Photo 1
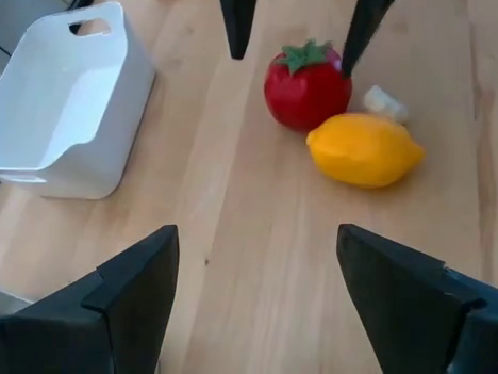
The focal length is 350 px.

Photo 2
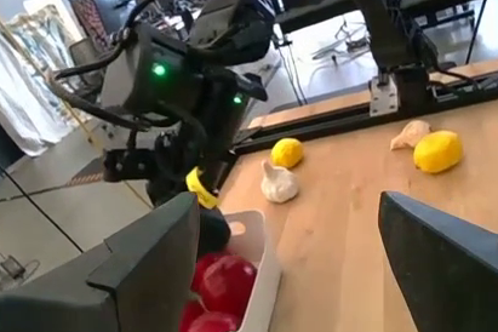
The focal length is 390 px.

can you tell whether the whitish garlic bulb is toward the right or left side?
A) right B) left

A

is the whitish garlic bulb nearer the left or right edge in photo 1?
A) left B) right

B

